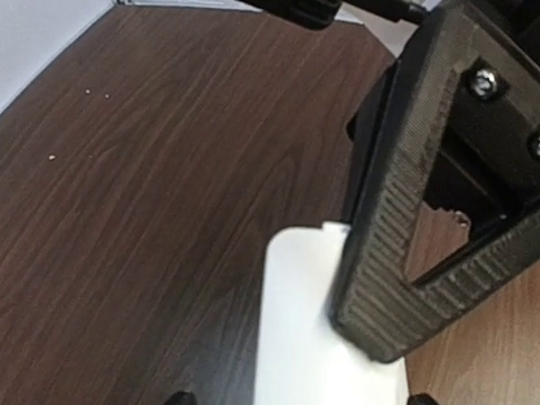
Query: I need to know which is nearer the camera, the surface at (421, 178) or the surface at (454, 242). Format: JSON
Result: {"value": "surface at (421, 178)"}
Query: Could you estimate how far the surface at (423, 374) is from the camera in cm? No need to be exact. Format: JSON
Result: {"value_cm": 27}
Query: Give the depth of the surface at (51, 135) relative to the camera. Report lengths in cm. No need to be exact. Format: JSON
Result: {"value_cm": 48}
Query: Checking: how far is the surface at (226, 112) from the surface at (421, 178) in cm? No need to be exact. Format: JSON
Result: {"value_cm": 39}
